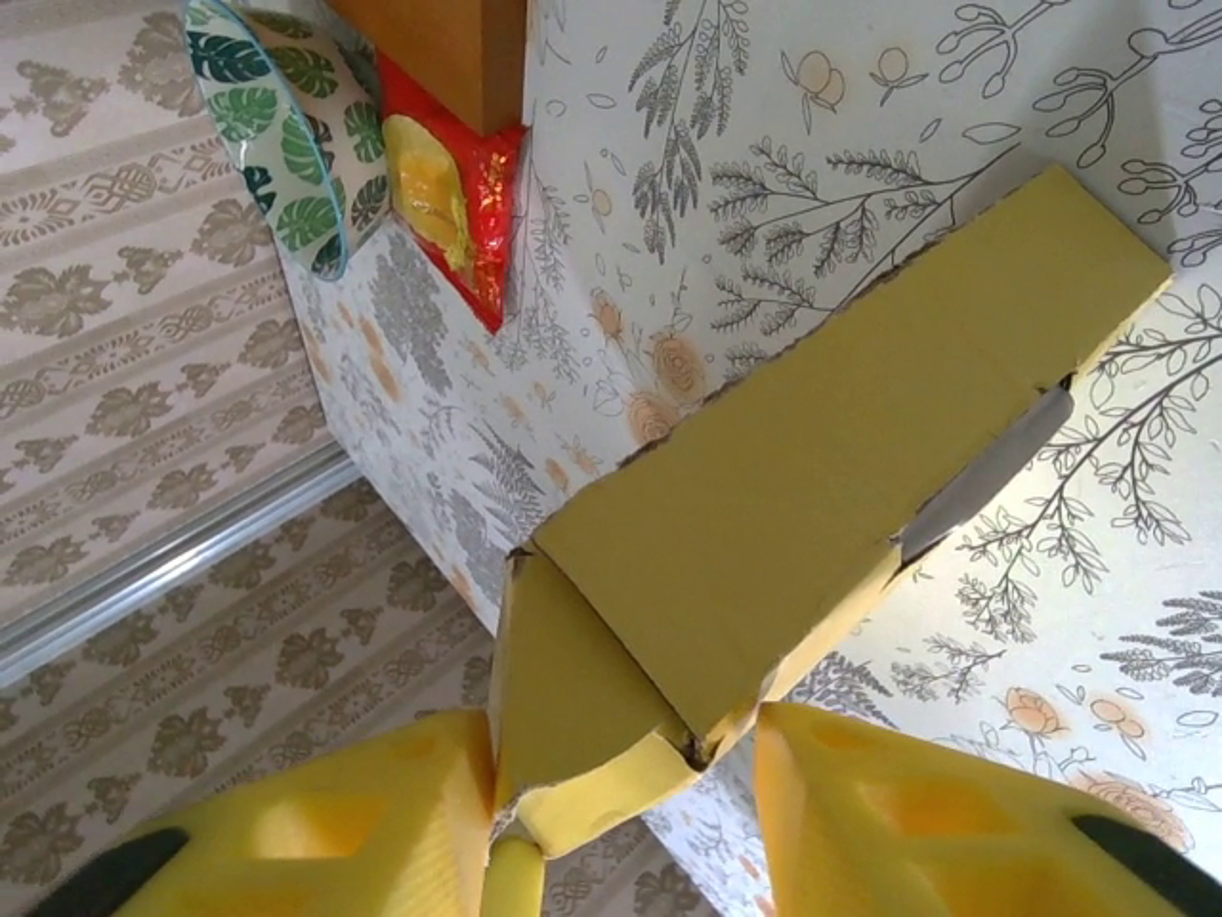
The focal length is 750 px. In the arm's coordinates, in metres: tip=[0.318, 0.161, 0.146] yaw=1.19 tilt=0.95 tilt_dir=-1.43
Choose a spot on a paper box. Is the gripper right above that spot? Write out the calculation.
Paper box: pixel (802, 440)
Going straight down, the gripper lands at: (628, 739)
Error right in the image ≈ -0.011 m (as if seen from straight overhead; perspective puts the point's pixel right of the landing spot)
Error up in the image ≈ 0.017 m
Image right, in the arm's axes = (cos(yaw), sin(yaw)) = (cos(1.19), sin(1.19)) = (0.372, 0.928)
Image up, in the arm's axes = (-sin(yaw), cos(yaw)) = (-0.928, 0.372)
Move = error right * image right + error up * image up = -0.011 * (0.372, 0.928) + 0.017 * (-0.928, 0.372) = (-0.020, -0.004) m
Goal = tip + move = (0.318, 0.161) + (-0.020, -0.004) = (0.298, 0.157) m
Length of the move = sqrt((-0.020)^2 + (-0.004)^2) = 0.02040 m
Lined up (within 0.02 m)? 0.02040 >= 0.02, so no
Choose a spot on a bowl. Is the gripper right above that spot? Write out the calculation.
Bowl: pixel (268, 115)
Going straight down, the gripper lands at: (628, 739)
Error right in the image ≈ -0.363 m
Error up in the image ≈ -0.065 m (as if seen from straight overhead; perspective puts the point's pixel above the landing spot)
Image right, in the arm's axes = (cos(yaw), sin(yaw)) = (cos(1.19), sin(1.19)) = (0.372, 0.928)
Image up, in the arm's axes = (-sin(yaw), cos(yaw)) = (-0.928, 0.372)
Move = error right * image right + error up * image up = -0.363 * (0.372, 0.928) + (-0.065) * (-0.928, 0.372) = (-0.075, -0.361) m
Goal = tip + move = (0.318, 0.161) + (-0.075, -0.361) = (0.243, -0.200) m
Length of the move = sqrt((-0.075)^2 + (-0.361)^2) = 0.369 m
Lined up (within 0.02 m)? 0.369 >= 0.02, so no
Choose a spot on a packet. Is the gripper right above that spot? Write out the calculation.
Packet: pixel (449, 191)
Going straight down, the gripper lands at: (628, 739)
Error right in the image ≈ -0.233 m
Error up in the image ≈ -0.062 m (as if seen from straight overhead; perspective puts the point's pixel above the landing spot)
Image right, in the arm's axes = (cos(yaw), sin(yaw)) = (cos(1.19), sin(1.19)) = (0.372, 0.928)
Image up, in the arm's axes = (-sin(yaw), cos(yaw)) = (-0.928, 0.372)
Move = error right * image right + error up * image up = -0.233 * (0.372, 0.928) + (-0.062) * (-0.928, 0.372) = (-0.029, -0.239) m
Goal = tip + move = (0.318, 0.161) + (-0.029, -0.239) = (0.289, -0.078) m
Length of the move = sqrt((-0.029)^2 + (-0.239)^2) = 0.241 m
Lined up (within 0.02 m)? 0.241 >= 0.02, so no
